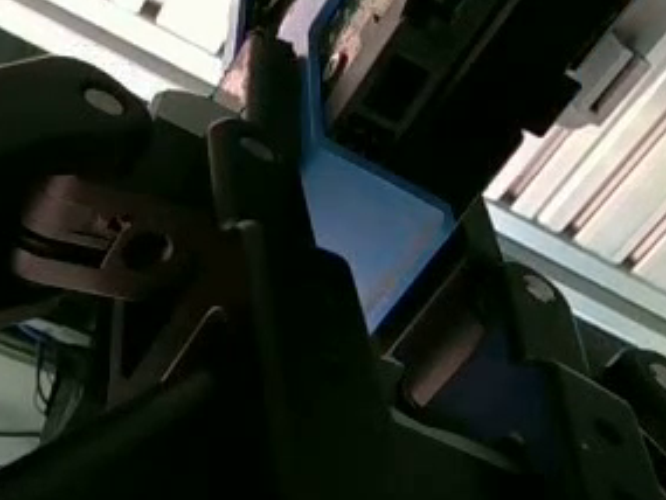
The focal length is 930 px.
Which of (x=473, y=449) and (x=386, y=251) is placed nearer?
(x=473, y=449)

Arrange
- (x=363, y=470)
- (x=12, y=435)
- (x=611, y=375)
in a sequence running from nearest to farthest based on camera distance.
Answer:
(x=363, y=470), (x=611, y=375), (x=12, y=435)

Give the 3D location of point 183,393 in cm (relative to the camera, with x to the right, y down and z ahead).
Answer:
(-1.3, 1.3, 8.2)

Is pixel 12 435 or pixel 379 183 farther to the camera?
pixel 12 435

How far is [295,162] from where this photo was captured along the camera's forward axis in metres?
0.12

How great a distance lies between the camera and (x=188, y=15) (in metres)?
0.41

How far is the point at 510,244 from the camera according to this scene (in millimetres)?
484

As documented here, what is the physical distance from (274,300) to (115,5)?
349 millimetres

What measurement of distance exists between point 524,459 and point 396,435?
0.02 metres

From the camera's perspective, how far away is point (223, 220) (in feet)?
0.33

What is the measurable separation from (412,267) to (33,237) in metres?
0.06

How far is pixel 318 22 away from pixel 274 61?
14mm

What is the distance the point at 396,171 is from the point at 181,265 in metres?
0.04

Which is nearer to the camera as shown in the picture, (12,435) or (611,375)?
(611,375)

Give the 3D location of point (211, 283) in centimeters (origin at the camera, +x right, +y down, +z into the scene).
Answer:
(-1.3, 0.4, 9.7)

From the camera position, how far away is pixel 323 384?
0.08m

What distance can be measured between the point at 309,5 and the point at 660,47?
30.6 centimetres

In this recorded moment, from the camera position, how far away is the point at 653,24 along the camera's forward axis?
0.41 meters

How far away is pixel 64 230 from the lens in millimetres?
103

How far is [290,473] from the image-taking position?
2.85 inches

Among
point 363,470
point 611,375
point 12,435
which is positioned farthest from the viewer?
point 12,435

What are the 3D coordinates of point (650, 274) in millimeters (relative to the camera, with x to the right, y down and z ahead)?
(167, 12, 498)

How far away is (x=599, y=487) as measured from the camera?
0.295 feet
